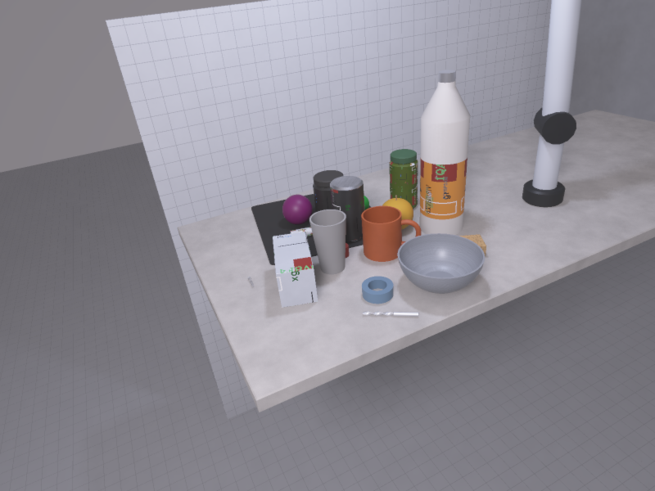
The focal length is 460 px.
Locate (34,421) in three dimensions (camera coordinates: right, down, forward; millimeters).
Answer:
(-1112, 667, 1737)

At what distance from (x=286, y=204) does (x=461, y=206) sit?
0.365 meters

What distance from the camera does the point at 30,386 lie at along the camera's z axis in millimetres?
1896

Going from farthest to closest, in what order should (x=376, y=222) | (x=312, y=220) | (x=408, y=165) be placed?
(x=408, y=165) > (x=376, y=222) > (x=312, y=220)

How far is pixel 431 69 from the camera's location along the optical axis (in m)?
1.414

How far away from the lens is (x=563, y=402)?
1.592 meters

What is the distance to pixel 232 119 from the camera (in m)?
1.208

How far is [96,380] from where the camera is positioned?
6.214 ft

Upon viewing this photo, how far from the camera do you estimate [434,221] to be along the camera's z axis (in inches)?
35.95

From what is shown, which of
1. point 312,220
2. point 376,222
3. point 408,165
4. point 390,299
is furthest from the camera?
point 408,165

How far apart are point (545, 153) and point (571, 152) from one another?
0.367 metres

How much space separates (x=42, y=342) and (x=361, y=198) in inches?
76.77

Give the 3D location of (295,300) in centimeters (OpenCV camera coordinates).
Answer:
(-5.5, 9.3, 77.1)

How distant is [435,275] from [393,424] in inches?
37.68

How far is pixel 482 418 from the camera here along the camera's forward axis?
156.6 centimetres

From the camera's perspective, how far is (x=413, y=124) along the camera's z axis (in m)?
1.472

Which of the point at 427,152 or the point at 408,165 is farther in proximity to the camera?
the point at 408,165

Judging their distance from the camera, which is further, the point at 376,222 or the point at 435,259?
the point at 376,222

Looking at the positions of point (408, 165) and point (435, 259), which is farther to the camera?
point (408, 165)

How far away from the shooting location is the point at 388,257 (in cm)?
86.3

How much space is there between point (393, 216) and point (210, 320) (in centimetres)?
80.5

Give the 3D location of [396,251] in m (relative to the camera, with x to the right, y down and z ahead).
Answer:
(0.131, 0.012, 0.865)

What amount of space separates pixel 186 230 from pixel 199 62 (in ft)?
1.362
